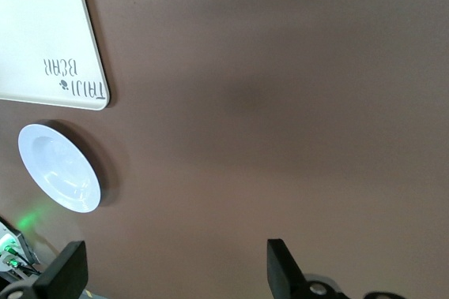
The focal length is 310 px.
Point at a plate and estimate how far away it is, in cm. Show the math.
Location: (58, 166)
Endpoints: (24, 127), (94, 208)
Size in pixels = √((94 - 24)² + (208 - 127)²) = 107 px
Physical size ≈ 21.6 cm
Depth = focal length · physical size / size in pixels = 310 · 21.6 / 107 = 62.6 cm
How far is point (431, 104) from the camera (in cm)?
30.5
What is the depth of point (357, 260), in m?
0.441
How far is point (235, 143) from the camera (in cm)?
43.7
